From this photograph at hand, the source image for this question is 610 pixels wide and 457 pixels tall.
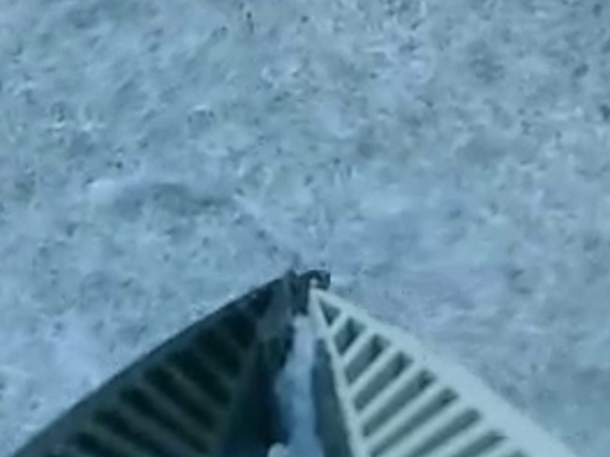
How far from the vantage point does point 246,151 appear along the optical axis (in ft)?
0.53

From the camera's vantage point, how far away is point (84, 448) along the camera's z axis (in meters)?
0.10

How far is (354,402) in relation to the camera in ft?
0.36

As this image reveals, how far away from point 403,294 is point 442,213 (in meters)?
0.01

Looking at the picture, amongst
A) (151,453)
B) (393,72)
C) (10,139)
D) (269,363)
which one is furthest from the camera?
(10,139)

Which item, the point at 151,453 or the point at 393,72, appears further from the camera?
the point at 393,72

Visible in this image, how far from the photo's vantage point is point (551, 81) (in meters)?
0.14

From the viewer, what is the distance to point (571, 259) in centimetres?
14.2

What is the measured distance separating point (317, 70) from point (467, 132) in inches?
1.01

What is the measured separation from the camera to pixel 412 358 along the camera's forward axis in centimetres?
11.4

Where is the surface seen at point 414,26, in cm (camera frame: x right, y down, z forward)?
(1.6, -3.0, 15.2)

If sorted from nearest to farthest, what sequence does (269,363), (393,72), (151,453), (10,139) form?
(151,453), (269,363), (393,72), (10,139)

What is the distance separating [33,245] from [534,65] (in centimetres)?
8.7

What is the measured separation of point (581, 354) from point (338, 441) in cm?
4.6

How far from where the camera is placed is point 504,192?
14.6cm

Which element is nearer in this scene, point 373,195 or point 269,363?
point 269,363

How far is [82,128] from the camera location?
6.84 inches

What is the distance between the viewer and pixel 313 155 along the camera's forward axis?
0.16m

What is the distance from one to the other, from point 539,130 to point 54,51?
0.274 ft

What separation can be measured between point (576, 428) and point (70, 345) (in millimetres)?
81

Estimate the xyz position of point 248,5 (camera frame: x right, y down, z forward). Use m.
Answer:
(-0.009, -0.035, 0.163)

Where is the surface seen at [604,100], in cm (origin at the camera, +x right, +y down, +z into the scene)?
(4.1, -1.8, 14.1)
